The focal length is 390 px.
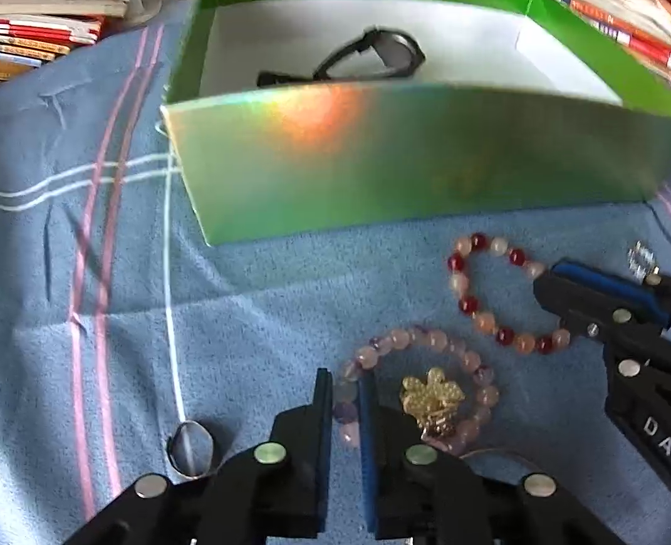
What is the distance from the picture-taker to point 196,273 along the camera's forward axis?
6.09 inches

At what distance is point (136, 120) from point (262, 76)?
0.09 meters

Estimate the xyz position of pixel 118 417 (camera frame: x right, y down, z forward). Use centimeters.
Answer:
(-8.1, 5.3, 11.9)

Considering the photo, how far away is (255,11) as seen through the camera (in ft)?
0.78

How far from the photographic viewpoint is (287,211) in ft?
0.49

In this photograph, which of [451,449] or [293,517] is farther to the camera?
[451,449]

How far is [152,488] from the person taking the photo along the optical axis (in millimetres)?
63

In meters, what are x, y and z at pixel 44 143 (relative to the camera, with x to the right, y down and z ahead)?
(-0.206, -0.093, 0.203)

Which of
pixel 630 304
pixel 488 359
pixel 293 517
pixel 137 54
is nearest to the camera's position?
pixel 293 517

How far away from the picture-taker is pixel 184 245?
0.531ft

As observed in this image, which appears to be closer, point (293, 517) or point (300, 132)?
point (293, 517)

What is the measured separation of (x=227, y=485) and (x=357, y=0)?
0.31 metres

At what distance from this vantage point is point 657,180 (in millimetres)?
174

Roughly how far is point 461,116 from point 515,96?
22 millimetres

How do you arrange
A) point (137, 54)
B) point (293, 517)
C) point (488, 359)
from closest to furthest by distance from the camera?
point (293, 517) < point (488, 359) < point (137, 54)

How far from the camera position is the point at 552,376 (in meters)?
0.14

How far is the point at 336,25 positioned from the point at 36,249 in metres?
0.26

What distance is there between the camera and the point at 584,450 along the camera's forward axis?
11.8cm

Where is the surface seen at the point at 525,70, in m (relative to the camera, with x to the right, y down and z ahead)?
(0.163, -0.176, 0.270)

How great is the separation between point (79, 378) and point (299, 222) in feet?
0.37

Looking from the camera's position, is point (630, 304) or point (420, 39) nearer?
point (630, 304)

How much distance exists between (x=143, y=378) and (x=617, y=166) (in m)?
0.24

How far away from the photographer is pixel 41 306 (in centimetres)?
14.1
